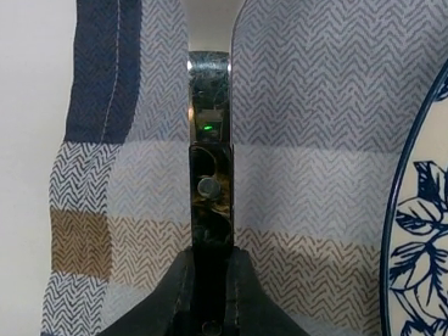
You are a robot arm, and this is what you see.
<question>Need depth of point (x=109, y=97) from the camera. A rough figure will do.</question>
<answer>18 centimetres</answer>
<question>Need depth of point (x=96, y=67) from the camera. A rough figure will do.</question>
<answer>19 centimetres</answer>
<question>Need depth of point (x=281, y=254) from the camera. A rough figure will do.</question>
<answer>15 centimetres</answer>
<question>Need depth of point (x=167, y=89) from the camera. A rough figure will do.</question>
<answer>17 centimetres</answer>
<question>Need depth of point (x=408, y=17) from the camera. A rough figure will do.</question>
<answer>14 centimetres</answer>
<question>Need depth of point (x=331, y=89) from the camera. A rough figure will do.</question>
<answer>15 centimetres</answer>
